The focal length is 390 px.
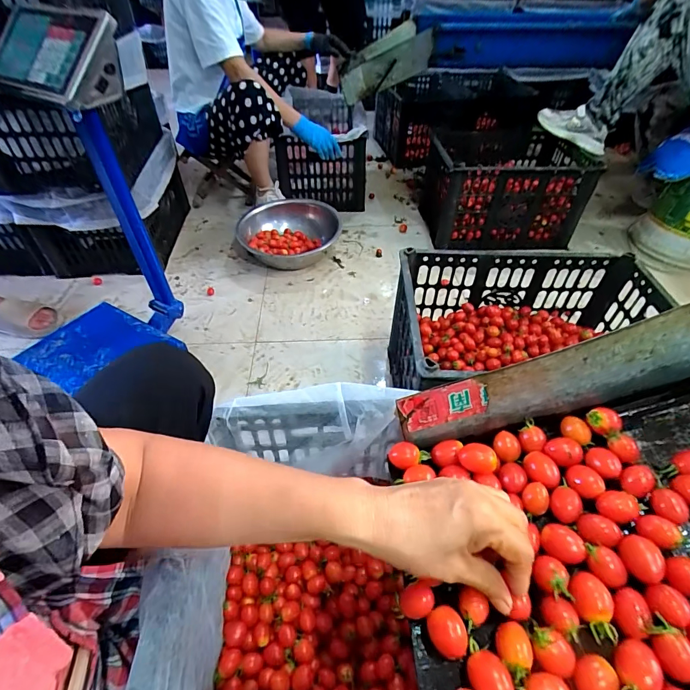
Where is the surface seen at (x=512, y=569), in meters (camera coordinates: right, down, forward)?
(0.113, 0.152, 0.262)

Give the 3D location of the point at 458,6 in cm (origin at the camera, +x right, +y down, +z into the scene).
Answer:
(45.6, -135.7, 155.4)

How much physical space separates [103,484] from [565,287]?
0.880 m

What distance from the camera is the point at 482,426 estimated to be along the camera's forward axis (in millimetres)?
367

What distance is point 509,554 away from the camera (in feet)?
0.835

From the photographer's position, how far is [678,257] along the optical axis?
1.162m

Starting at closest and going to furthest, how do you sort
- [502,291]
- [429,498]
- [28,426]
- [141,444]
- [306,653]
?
1. [28,426]
2. [429,498]
3. [141,444]
4. [306,653]
5. [502,291]

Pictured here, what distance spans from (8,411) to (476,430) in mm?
341

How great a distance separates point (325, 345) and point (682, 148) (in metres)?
1.097

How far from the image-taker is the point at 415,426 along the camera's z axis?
36.0cm

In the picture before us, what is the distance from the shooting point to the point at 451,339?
2.724ft

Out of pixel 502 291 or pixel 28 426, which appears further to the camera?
pixel 502 291

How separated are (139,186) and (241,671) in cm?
108.2

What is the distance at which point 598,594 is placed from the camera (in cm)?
27.2

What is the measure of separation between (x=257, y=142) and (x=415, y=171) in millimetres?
773

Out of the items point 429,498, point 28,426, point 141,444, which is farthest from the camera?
point 141,444

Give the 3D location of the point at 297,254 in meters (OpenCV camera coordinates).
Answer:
(-0.137, -0.260, 1.112)

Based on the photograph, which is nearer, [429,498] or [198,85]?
[429,498]

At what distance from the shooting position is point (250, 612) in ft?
1.763

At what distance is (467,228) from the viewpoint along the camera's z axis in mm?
1225

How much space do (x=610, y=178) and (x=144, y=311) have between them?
208.5 centimetres

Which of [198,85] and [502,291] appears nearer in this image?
[502,291]

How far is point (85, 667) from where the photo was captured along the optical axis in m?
0.319
